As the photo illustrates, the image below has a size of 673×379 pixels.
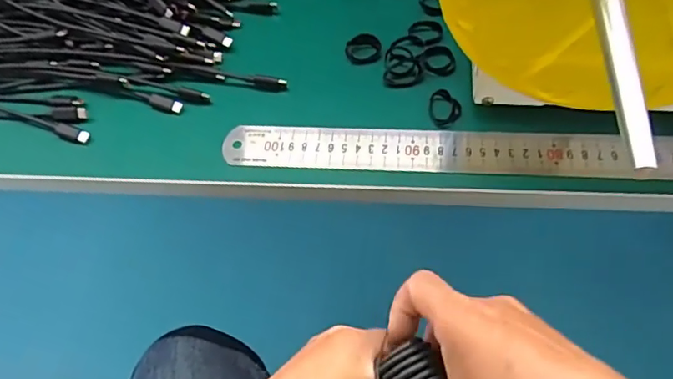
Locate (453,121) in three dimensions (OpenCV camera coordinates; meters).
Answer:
(0.089, -0.052, 0.405)

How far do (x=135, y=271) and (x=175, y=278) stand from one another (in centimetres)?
12.6

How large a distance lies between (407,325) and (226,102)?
24.5 centimetres

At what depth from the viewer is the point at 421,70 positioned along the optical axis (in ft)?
1.398

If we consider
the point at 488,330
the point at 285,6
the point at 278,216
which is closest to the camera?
the point at 488,330

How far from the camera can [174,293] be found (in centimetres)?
171.8

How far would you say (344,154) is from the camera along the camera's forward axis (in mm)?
394

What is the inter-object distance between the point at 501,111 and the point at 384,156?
0.094 meters

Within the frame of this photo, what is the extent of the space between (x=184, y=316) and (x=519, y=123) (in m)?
1.534

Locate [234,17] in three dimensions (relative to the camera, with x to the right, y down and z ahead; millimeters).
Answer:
(-92, -154, 480)

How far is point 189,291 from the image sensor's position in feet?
5.577

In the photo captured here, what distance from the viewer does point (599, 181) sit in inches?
14.63

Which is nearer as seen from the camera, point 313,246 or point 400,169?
point 400,169

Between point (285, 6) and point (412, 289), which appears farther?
point (285, 6)

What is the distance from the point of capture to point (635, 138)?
0.182 meters

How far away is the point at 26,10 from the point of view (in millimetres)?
469

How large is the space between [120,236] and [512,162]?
5.015ft

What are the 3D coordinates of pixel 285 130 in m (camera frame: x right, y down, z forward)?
(-0.039, -0.045, 0.410)

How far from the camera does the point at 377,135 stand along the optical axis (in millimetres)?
401

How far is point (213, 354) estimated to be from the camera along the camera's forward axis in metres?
0.517

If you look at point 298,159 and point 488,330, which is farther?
point 298,159

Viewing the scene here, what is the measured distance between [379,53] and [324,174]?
12.4 centimetres

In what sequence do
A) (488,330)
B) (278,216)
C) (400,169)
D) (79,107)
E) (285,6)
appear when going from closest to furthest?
1. (488,330)
2. (400,169)
3. (79,107)
4. (285,6)
5. (278,216)
